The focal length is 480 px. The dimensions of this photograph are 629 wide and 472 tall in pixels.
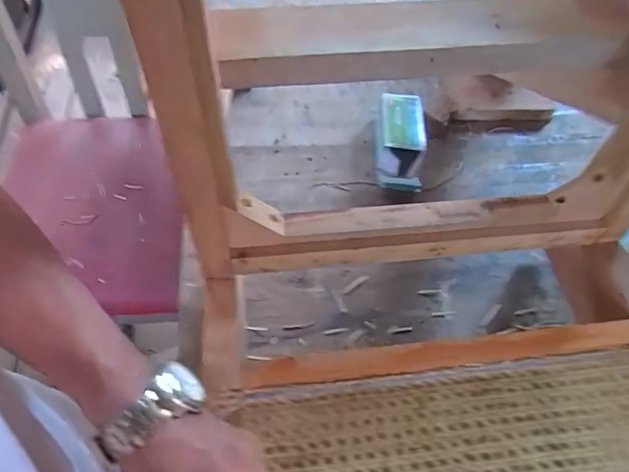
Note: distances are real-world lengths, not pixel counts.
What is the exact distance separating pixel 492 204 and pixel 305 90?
436mm

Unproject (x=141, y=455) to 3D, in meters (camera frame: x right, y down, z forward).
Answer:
(-0.113, 0.142, 0.313)

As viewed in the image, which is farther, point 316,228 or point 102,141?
point 102,141

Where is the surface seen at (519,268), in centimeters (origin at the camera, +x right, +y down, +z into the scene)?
(30.1, 4.8, 70.7)

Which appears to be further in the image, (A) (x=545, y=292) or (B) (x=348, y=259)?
(A) (x=545, y=292)

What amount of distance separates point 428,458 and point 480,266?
0.333m

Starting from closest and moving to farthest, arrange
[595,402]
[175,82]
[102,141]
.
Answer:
[175,82] → [595,402] → [102,141]

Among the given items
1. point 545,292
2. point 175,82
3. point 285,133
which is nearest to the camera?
point 175,82

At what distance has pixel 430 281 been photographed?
0.684 metres

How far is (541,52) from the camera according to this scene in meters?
0.460

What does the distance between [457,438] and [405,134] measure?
18.05 inches

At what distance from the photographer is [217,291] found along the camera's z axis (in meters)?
0.519

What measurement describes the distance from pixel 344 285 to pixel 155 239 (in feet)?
1.441

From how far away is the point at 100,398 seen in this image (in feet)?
1.039

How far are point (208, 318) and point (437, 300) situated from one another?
0.333 meters

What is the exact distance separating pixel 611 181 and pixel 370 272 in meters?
0.316

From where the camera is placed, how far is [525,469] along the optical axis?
452 mm

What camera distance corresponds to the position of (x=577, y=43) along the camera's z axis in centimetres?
45.8

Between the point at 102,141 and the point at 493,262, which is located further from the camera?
the point at 102,141

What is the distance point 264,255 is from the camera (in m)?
0.514

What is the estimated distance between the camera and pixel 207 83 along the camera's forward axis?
0.332 metres

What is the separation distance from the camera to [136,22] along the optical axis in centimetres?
29.8

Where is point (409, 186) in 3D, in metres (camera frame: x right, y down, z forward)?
(0.149, -0.078, 0.754)
